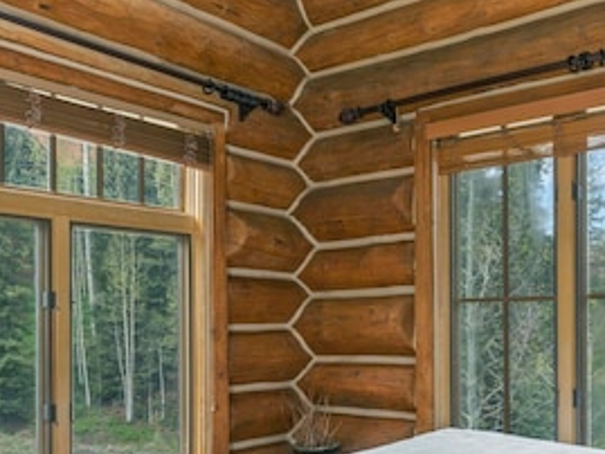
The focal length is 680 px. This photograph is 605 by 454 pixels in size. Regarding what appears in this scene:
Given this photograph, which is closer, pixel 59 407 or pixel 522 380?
pixel 59 407

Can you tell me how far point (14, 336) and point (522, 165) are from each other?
246 centimetres

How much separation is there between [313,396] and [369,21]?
2120 millimetres

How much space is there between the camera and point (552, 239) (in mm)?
3291

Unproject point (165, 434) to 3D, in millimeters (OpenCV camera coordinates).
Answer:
(-680, 1033, 3240)

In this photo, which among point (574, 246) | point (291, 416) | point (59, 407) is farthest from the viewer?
point (291, 416)

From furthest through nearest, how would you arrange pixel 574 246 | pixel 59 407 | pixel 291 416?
1. pixel 291 416
2. pixel 574 246
3. pixel 59 407

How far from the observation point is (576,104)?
3179 mm

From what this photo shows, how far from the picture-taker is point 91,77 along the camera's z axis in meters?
2.92

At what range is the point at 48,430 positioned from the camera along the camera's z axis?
2.70m

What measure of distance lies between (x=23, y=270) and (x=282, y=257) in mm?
1539

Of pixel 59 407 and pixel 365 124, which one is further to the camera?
pixel 365 124

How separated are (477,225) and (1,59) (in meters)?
2.33

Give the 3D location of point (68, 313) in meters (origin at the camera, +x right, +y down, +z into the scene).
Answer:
(-0.99, 0.37, 2.82)

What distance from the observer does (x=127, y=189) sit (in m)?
3.16

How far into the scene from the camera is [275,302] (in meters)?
3.82

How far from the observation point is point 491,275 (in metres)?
3.48

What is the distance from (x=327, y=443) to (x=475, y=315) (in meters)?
1.04

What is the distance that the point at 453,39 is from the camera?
3.61m

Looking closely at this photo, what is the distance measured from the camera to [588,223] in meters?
3.22

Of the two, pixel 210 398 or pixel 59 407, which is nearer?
pixel 59 407

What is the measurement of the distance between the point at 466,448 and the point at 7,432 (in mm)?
1794

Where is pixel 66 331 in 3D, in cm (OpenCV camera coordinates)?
(-100, 45, 279)
